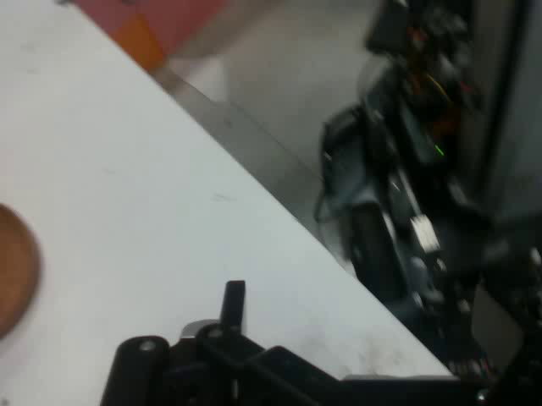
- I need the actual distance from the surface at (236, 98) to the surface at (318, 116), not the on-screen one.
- 8.6 inches
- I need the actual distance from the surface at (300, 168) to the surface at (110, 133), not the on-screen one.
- 25.8 inches
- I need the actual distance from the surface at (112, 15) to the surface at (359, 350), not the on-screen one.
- 39.5 inches
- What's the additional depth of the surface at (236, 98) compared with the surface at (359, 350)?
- 35.4 inches
